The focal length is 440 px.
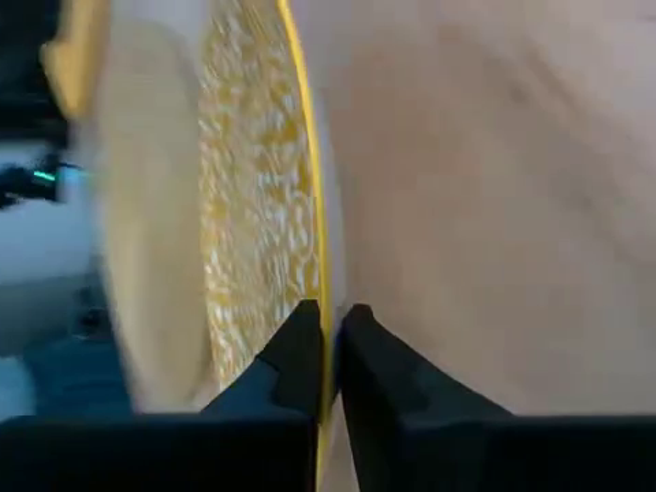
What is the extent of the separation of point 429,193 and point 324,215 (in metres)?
0.068

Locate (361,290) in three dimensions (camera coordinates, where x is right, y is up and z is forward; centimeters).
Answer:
(1.3, -1.8, 18.2)

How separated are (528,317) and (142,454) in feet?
0.396

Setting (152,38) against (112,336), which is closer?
(152,38)

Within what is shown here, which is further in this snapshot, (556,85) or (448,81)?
(448,81)

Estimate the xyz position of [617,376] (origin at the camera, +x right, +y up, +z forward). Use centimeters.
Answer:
(7.0, -3.2, 11.5)

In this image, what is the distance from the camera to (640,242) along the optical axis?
0.109 meters

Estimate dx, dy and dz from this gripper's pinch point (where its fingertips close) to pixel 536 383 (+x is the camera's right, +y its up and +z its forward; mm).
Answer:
(59, -20, 21)

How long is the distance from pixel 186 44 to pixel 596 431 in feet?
1.136

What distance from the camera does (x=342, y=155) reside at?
190 millimetres

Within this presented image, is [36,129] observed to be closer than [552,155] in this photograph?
No

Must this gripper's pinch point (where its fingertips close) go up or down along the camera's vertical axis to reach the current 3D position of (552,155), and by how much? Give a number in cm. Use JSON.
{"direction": "up", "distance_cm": 4.3}

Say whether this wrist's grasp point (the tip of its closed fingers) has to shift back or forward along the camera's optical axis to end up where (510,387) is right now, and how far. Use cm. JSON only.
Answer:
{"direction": "forward", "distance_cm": 2.7}

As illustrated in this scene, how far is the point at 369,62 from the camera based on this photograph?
0.177 meters

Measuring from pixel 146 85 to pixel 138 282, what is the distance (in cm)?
21.3

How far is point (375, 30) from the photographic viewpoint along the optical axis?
173 millimetres

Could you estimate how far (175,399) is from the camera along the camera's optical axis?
0.423 metres

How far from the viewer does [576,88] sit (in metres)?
0.114

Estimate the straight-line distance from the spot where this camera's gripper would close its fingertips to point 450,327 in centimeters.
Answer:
5.9

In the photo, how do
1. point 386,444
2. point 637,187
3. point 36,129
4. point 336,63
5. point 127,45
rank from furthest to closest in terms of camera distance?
point 36,129, point 127,45, point 336,63, point 637,187, point 386,444

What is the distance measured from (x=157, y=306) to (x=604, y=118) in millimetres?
410

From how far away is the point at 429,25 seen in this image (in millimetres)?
153

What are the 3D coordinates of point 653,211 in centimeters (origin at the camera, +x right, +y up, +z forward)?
(7.2, 0.8, 10.6)

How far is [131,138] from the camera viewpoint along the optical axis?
456mm

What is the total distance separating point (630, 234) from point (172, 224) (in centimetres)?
32.9

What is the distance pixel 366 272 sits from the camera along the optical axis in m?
0.179

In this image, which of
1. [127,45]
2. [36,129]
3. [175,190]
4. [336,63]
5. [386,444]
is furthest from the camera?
[36,129]
